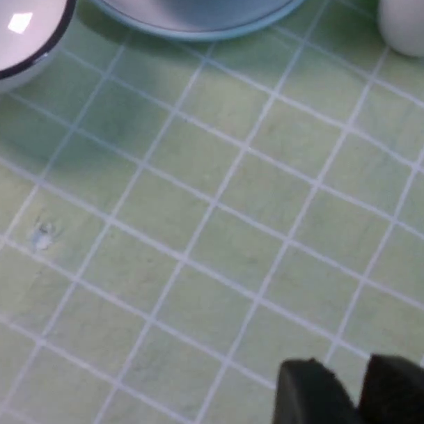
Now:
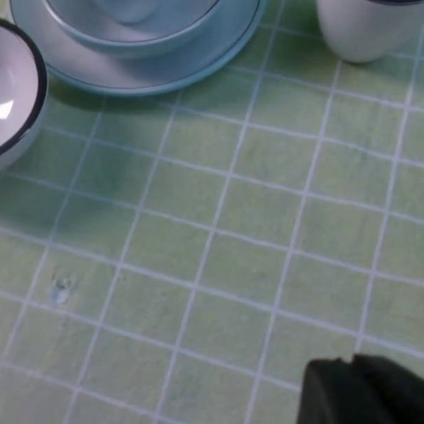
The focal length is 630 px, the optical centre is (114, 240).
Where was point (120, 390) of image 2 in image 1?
[85, 351]
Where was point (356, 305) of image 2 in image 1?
[341, 312]
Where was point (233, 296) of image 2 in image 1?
[220, 278]
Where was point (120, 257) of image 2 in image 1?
[112, 213]
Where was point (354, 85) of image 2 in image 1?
[393, 77]
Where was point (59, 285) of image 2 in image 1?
[42, 229]
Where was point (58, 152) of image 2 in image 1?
[67, 81]
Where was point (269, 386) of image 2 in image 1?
[235, 374]
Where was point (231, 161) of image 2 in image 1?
[250, 133]
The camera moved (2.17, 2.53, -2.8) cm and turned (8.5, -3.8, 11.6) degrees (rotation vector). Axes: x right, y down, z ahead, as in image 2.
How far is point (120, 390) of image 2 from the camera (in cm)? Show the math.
Match in image 1: (85, 351)
Lens distortion: small
Without the rotation = (85, 351) rotated by (-8.5, 3.8, -11.6) degrees = (160, 450)
Disparity in y = 450 - 390 = 60 px
Pixels from centre = 450 - 240 = 210 px
Depth = (focal length * move down - pixels from centre * move ahead) / disparity = (630 * 2.53 - 210 * (-2.8)) / 60 = (1593.9 - (-588)) / 60 = 2181.9 / 60 = 36.4 cm
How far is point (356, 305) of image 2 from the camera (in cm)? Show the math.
Match in image 1: (341, 312)
Lens distortion: small
Without the rotation = (341, 312) rotated by (-8.5, 3.8, -11.6) degrees = (415, 357)
Disparity in x = 415 - 356 = 59 px
Pixels from centre = 415 - 114 = 301 px
Depth = (focal length * move right - pixels from centre * move ahead) / disparity = (630 * 2.17 - 301 * (-2.8)) / 59 = (1367.1 - (-842.8)) / 59 = 2209.9 / 59 = 37.5 cm
